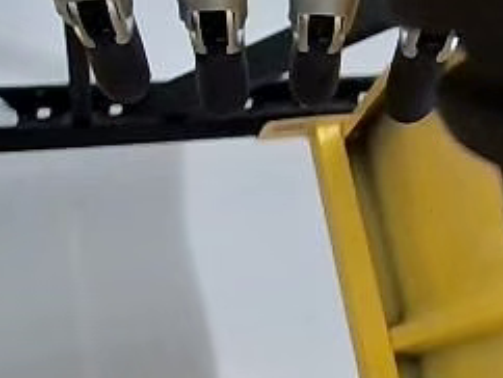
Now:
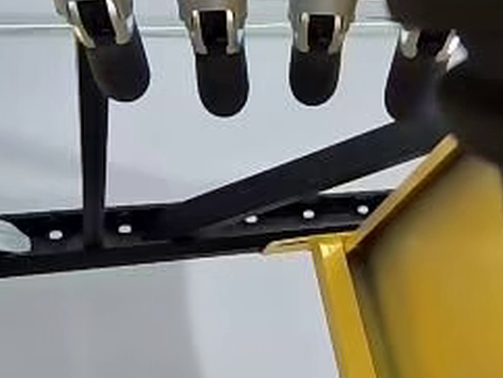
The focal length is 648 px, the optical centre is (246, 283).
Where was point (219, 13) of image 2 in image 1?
on the gripper
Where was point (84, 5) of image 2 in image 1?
on the gripper
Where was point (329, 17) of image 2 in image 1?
on the gripper
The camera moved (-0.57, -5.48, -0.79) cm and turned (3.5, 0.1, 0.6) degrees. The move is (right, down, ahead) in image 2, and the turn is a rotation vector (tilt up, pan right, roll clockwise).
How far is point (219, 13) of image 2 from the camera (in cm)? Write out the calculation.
Match in image 1: it moves with the camera, so can't triangulate
Estimated depth: about 16.2 cm
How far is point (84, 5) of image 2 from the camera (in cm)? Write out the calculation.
Match in image 1: it moves with the camera, so can't triangulate
Estimated depth: about 14.1 cm
